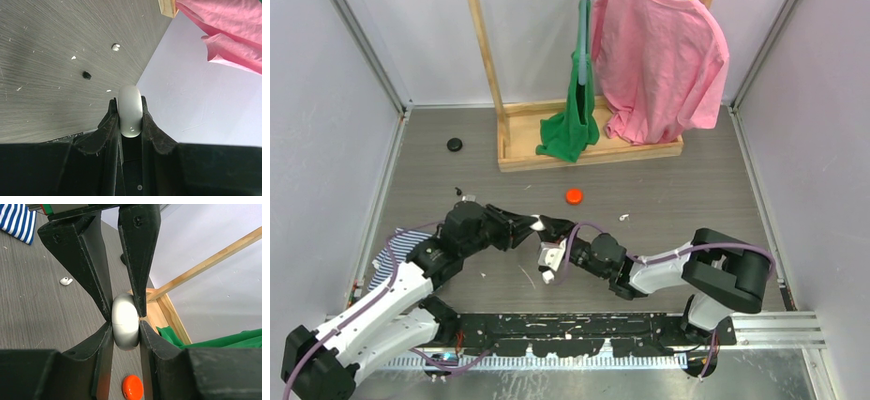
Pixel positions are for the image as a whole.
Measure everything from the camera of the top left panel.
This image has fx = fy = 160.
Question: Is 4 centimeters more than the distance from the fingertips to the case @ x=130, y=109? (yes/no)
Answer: yes

